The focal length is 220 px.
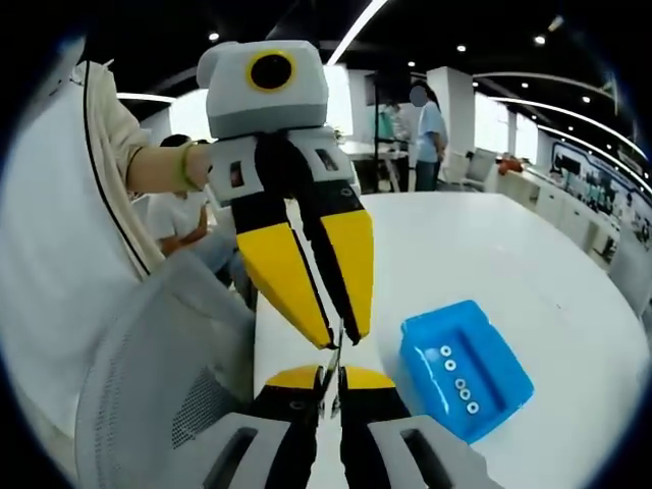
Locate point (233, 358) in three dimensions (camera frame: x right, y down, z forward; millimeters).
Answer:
(-136, 140, 267)

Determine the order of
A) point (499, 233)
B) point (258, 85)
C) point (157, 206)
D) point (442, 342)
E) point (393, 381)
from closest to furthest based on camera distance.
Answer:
point (258, 85) → point (393, 381) → point (442, 342) → point (499, 233) → point (157, 206)

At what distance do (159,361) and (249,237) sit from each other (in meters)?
0.221

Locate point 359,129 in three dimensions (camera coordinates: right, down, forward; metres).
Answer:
(0.638, -2.717, 3.851)

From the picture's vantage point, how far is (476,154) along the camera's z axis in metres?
1.655

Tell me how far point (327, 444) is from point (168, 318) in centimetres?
23.0

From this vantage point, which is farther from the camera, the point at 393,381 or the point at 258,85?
the point at 393,381

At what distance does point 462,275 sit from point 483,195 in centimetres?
73.7

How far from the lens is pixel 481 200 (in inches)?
29.01

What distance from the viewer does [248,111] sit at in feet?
0.311

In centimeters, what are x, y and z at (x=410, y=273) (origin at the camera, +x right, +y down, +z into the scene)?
(15.4, 2.4, 38.7)

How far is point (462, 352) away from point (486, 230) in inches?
18.08

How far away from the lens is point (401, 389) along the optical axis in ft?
0.696

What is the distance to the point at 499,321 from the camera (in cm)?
26.5

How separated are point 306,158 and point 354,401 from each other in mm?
114

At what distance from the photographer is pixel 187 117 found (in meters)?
2.897

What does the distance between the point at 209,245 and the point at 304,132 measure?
2.826 ft

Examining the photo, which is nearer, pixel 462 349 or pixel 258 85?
pixel 258 85

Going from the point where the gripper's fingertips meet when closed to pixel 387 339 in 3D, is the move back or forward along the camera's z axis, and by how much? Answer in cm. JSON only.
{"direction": "forward", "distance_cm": 15.0}

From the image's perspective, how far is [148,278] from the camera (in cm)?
18.5

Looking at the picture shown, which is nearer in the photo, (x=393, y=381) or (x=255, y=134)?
(x=255, y=134)

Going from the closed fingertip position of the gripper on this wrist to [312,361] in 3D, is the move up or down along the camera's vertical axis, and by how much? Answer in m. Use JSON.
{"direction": "down", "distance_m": 0.068}

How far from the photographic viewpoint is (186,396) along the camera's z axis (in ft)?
0.577

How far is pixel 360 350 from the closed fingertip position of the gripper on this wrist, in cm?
15.5

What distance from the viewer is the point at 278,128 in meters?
0.115

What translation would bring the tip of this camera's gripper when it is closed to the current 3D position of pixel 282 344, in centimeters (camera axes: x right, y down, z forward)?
(-6.7, 5.5, 15.3)

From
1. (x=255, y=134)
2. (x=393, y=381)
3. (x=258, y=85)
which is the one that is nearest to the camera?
(x=258, y=85)
